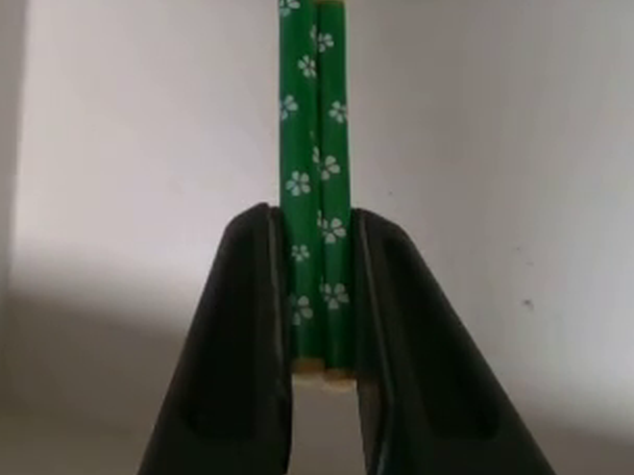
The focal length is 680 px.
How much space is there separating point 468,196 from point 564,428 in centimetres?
10.9

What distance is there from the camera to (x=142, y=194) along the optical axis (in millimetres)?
255

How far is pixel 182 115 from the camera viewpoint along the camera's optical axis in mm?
240

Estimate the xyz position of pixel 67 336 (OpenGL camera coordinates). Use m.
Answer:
(-0.106, -0.042, -0.281)

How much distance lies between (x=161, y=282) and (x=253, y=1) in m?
0.116

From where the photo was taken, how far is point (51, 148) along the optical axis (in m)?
0.249

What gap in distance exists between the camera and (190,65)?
0.231 m

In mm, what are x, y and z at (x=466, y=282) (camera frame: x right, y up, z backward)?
(55, -17, -258)

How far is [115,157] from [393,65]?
10.6 cm

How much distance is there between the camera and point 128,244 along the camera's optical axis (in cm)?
26.5

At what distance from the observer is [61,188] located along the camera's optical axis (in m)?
0.256

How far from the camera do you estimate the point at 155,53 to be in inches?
9.05

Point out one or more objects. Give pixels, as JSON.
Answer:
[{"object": "chopsticks", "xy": [315, 84]}]

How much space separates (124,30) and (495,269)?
0.515ft

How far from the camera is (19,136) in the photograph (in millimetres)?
246
